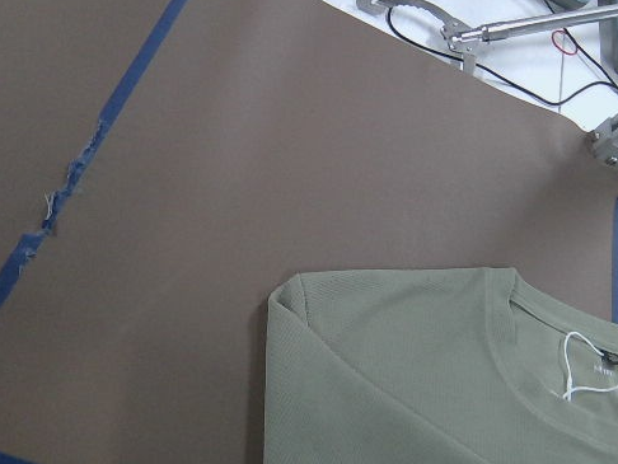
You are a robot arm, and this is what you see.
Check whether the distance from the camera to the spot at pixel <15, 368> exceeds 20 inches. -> No.
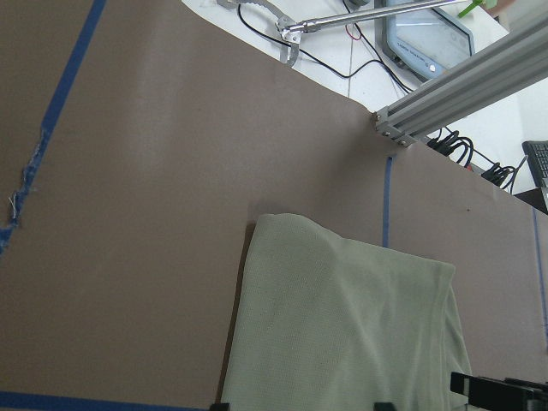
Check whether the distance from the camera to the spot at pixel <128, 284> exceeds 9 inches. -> Yes.
